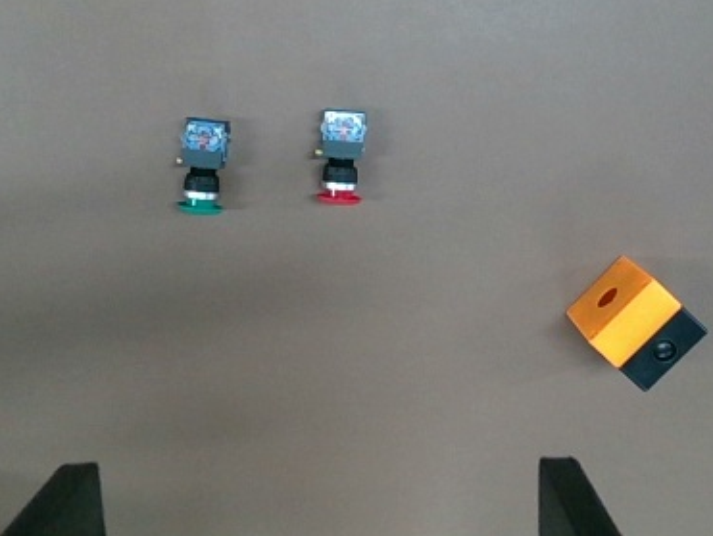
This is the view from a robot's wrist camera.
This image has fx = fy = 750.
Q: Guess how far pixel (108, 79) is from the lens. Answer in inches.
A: 24
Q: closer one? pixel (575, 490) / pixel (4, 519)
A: pixel (575, 490)
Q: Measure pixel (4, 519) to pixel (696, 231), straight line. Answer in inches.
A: 27
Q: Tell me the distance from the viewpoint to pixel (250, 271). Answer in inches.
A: 26
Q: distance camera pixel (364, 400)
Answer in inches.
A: 27
